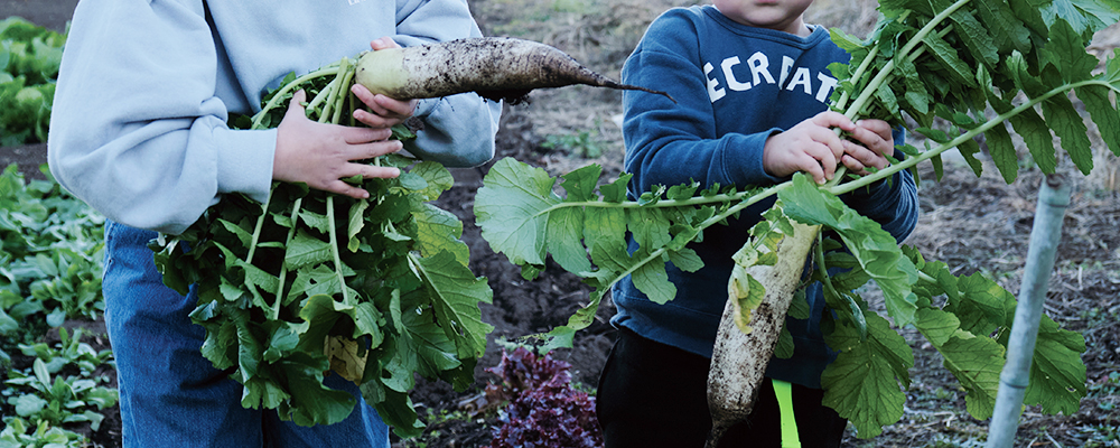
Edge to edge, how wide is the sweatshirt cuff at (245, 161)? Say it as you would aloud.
Two inches.

